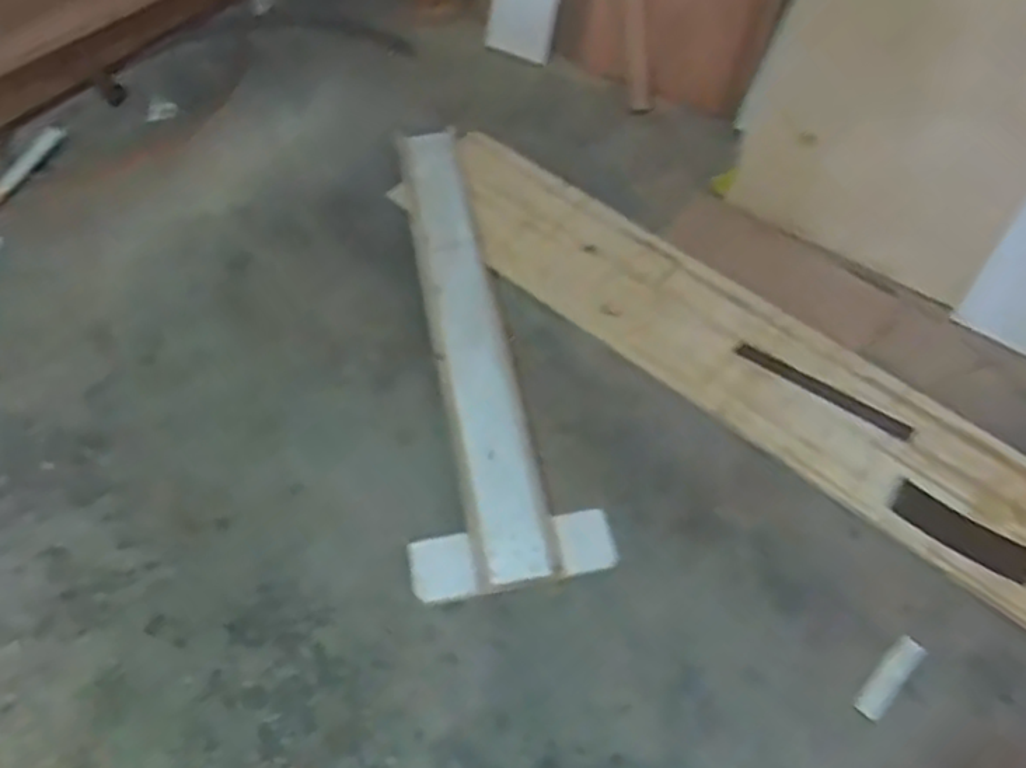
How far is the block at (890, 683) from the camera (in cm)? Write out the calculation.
Edge pixels: (915, 641), (863, 715)
Physical size ~ 14.7 cm
Size in pixels = sqrt((915 - 863)**2 + (715 - 641)**2) = 90 px
Focal length ~ 880 px
Depth = focal length * physical size / size in pixels = 880 * 14.7 / 90 = 143.7 cm
